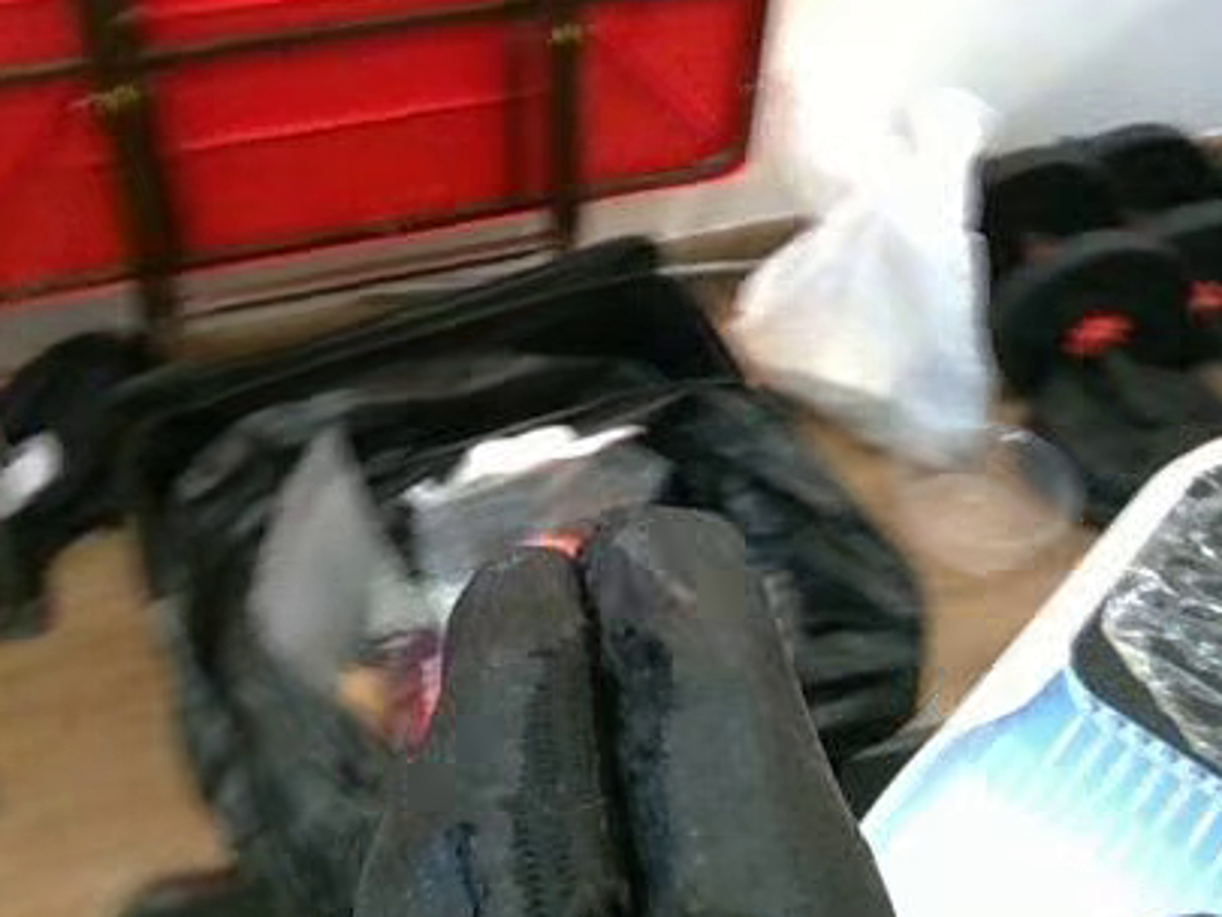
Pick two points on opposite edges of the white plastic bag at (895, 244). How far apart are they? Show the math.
Actual span ≈ 34.6 cm
Edges: (845, 427), (939, 87)
Apparent span = √((939 - 845)² + (427 - 87)²) = 353 px
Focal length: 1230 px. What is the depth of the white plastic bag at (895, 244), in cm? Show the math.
Depth = focal length · actual span / apparent span = 1230 · 34.6 / 353 = 120.6 cm
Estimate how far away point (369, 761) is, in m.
0.701
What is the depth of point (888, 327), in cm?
119.3
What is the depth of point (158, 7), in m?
0.990
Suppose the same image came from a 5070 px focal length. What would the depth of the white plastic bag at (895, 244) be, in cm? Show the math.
Depth = focal length · actual span / apparent span = 5070 · 34.6 / 353 = 496.9 cm
